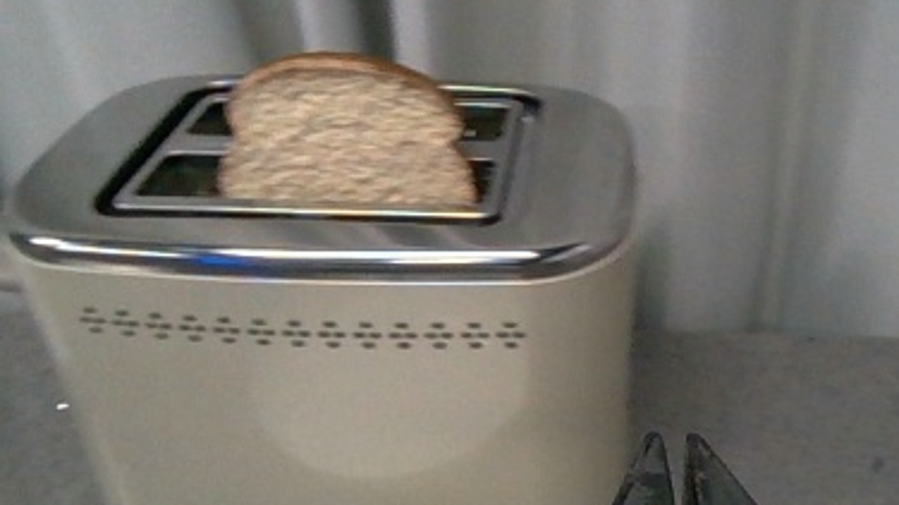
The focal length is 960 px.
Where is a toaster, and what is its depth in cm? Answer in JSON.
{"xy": [343, 384], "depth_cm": 37.2}
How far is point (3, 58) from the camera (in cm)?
55.5
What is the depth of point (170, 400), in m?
0.385
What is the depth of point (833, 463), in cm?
50.3
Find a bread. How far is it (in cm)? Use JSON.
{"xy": [326, 125], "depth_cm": 37.6}
